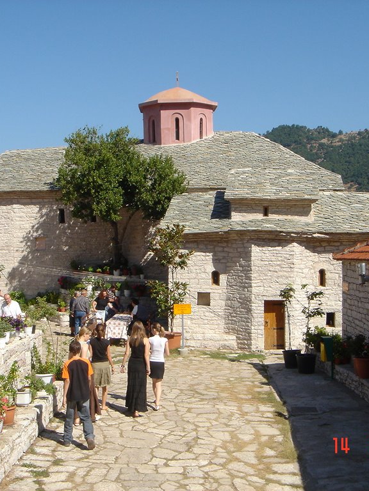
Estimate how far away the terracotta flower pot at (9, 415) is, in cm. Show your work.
Edges: (11, 405), (8, 425)
Actual size ~ 27.8 cm
Size in the image = sqrt((11 - 8)**2 + (425 - 405)**2) = 20 px
Focal length ~ 630 px
Distance from the camera = focal length * actual size / size in the image = 630 * 27.8 / 20 = 875.7 cm
